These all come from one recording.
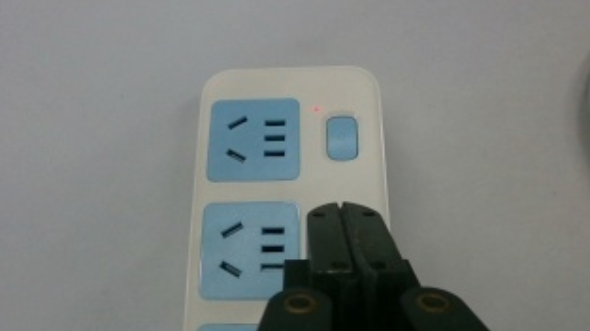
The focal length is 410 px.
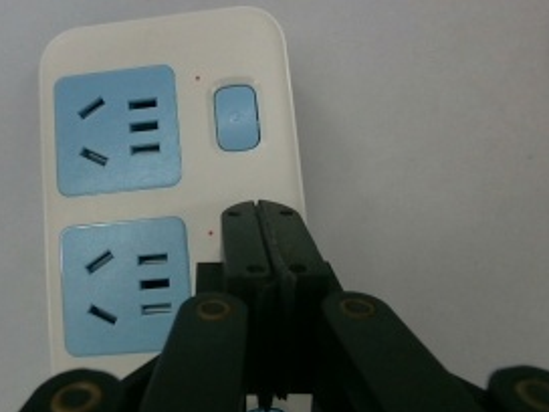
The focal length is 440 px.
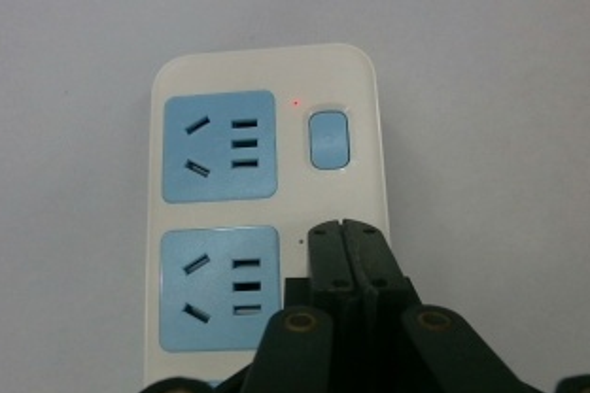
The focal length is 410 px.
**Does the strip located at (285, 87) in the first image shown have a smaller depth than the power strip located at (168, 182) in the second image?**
No.

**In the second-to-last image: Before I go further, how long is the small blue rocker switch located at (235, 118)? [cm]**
1.8

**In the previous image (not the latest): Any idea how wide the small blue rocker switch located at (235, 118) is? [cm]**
1.1

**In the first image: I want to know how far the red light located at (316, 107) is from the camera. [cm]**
15.7

